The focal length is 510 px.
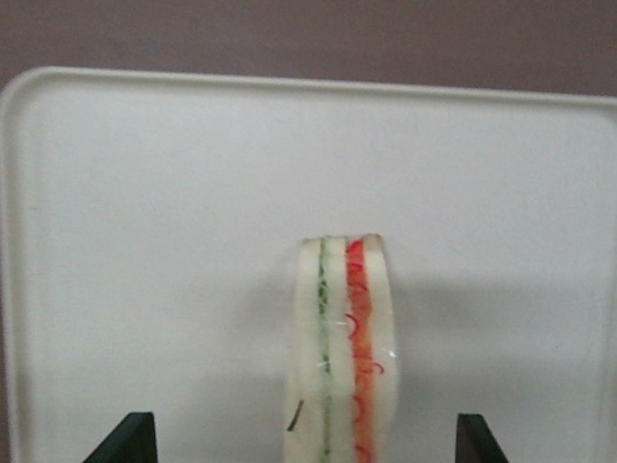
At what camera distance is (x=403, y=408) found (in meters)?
0.315

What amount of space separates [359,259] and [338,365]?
63 mm

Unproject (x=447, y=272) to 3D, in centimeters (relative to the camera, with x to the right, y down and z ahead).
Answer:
(8.6, 2.6, 30.8)

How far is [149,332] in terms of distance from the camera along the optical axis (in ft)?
1.021

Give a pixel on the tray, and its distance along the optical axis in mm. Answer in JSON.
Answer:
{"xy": [121, 266], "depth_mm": 308}

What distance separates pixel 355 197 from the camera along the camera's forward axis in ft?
0.999

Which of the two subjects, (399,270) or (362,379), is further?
(399,270)

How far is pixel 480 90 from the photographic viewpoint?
0.299 m

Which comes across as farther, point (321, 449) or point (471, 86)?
point (471, 86)

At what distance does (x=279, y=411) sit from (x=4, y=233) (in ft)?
0.629

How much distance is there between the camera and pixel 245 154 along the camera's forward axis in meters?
0.303

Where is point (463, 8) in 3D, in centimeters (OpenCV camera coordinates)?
(9.1, -13.0, 29.7)

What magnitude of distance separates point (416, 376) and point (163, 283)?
0.165 m

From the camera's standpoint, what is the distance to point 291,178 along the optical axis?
0.996 ft

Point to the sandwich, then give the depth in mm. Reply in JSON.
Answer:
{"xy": [342, 384], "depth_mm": 244}

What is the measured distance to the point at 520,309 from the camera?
1.016 feet

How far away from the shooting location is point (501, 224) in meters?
0.306

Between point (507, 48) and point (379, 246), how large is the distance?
0.459ft
